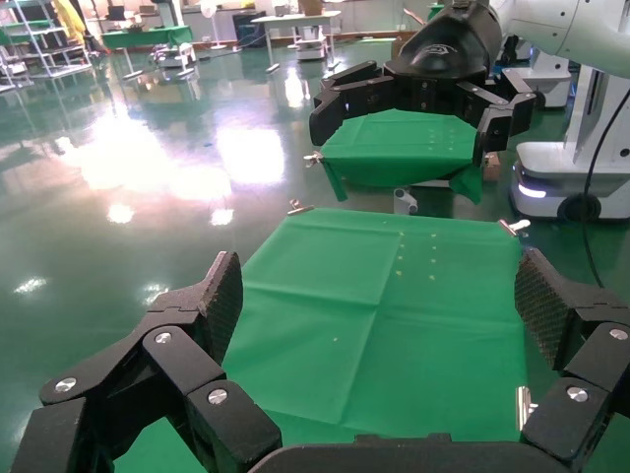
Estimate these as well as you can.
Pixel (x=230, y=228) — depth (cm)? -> 232.9 cm.
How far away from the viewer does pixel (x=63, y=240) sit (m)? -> 2.323 m.
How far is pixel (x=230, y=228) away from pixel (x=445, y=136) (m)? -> 1.303 m.
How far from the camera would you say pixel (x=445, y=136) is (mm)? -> 1418 mm.
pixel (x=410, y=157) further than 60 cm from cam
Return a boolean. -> True
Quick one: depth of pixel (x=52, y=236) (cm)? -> 236.8 cm.
